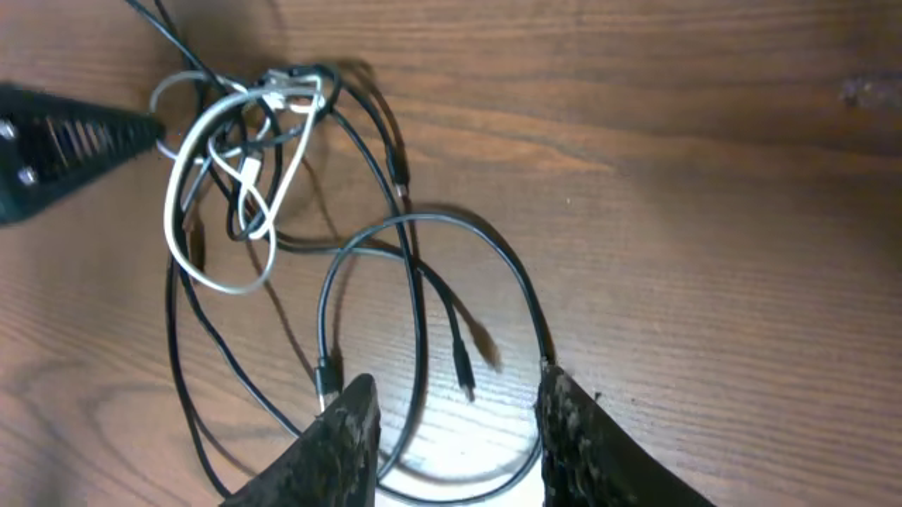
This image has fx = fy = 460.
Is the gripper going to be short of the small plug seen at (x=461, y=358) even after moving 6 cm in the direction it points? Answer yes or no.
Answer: Yes
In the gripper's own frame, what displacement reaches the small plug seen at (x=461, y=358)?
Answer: Right: 0.8 cm, down: 9.4 cm and forward: 14.2 cm
